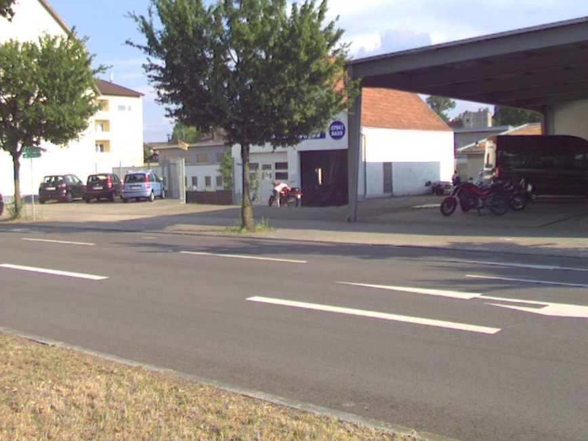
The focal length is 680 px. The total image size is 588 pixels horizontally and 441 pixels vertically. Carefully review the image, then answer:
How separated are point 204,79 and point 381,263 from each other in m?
9.50

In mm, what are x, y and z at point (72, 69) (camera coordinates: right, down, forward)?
(-8558, -5666, 25143)

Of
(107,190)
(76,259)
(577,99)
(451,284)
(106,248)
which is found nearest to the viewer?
(451,284)

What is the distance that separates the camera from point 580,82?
2837cm

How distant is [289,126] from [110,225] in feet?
25.7

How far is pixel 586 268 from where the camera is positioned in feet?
37.9

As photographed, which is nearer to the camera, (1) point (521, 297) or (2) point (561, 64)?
(1) point (521, 297)

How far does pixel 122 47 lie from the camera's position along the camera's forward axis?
18731 mm

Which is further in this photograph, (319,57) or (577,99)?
(577,99)

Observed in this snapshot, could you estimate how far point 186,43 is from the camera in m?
18.6

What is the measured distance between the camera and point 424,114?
4102 cm

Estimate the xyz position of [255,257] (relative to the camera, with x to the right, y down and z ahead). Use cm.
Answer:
(-80, 71, 1354)

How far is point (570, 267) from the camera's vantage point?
1156 centimetres

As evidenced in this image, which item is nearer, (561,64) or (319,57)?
(319,57)

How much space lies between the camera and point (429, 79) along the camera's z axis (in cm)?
2360

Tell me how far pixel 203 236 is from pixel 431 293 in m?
10.6

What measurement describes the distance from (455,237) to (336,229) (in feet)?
12.6

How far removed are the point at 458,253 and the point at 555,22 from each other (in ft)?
23.1

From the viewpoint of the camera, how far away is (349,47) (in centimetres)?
1967

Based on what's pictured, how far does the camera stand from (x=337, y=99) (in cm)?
1799

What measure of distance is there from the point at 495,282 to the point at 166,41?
12.0 m

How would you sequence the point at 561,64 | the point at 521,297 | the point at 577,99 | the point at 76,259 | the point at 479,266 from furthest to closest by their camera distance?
the point at 577,99, the point at 561,64, the point at 76,259, the point at 479,266, the point at 521,297

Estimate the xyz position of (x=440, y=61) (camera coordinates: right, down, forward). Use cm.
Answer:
(405, -432, 1914)
